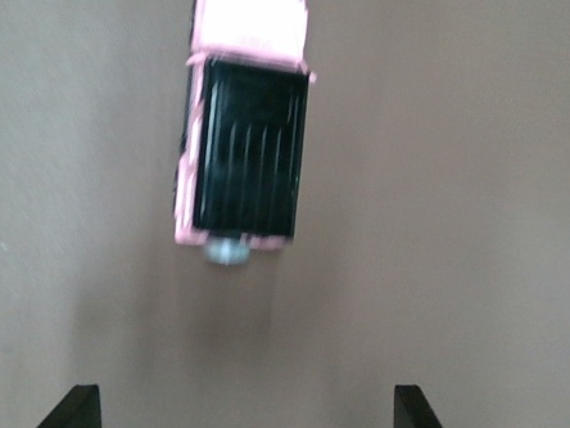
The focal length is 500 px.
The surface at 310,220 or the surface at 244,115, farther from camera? surface at 310,220
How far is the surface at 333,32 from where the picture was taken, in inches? 10.0
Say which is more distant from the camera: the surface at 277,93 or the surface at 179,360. surface at 179,360
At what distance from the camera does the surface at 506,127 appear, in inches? 11.2
